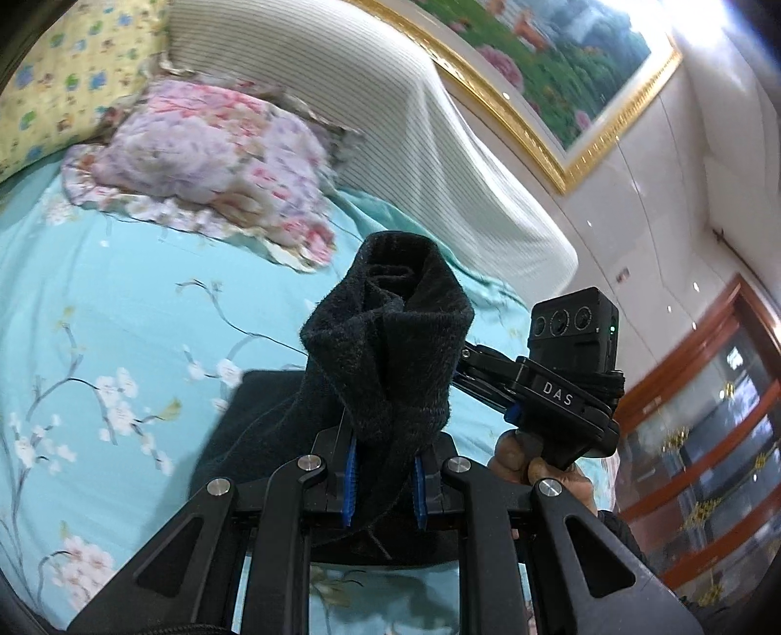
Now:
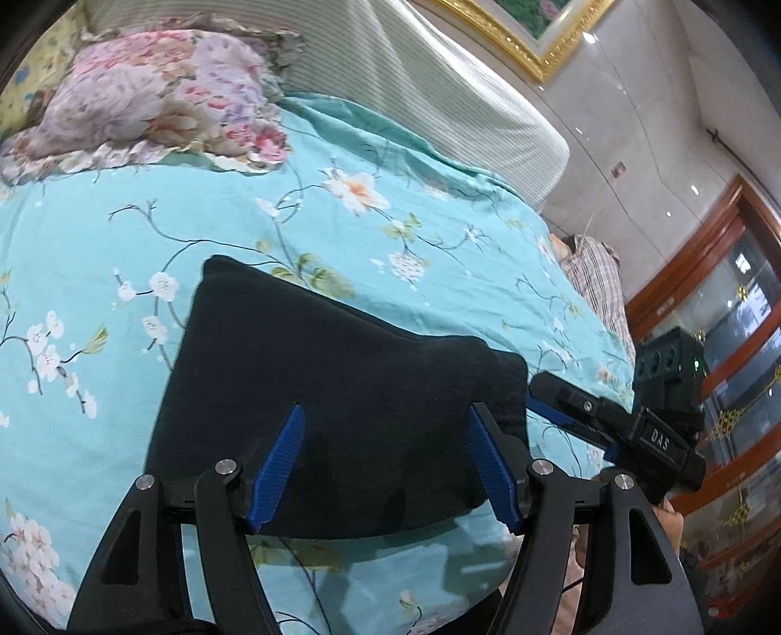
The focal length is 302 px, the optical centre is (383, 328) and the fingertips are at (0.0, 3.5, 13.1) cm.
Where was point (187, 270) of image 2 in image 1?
[249, 363]
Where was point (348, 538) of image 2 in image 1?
[377, 565]
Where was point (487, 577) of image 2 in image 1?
[451, 624]
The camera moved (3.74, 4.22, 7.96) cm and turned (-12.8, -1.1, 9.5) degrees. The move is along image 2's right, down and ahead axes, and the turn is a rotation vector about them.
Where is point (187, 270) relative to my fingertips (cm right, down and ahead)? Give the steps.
Same point in image 1: (249, 363)
Lens distortion: too large to triangulate
Depth by eye ≈ 21.7 cm
Right of the camera ≈ -16.9 cm
Down from the camera ≈ -5.0 cm
Offset = (right, down, depth) - fingertips = (-16.9, -5.0, 21.7) - (0.0, 3.5, 13.1) = (-16.9, -8.5, 8.6) cm
Would the fingertips close on that exact spot? no
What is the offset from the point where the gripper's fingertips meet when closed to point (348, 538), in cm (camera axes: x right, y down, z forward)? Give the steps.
Same point in image 1: (377, 565)
Lens distortion: too large to triangulate
Depth by eye ≈ 13.1 cm
Right of the camera ≈ -1.8 cm
Down from the camera ≈ 11.1 cm
Offset = (right, down, depth) - fingertips = (-1.8, 11.1, 13.1) - (0.0, 3.5, 13.1) = (-1.8, 7.6, 0.0) cm
Would the fingertips close on that exact spot? no
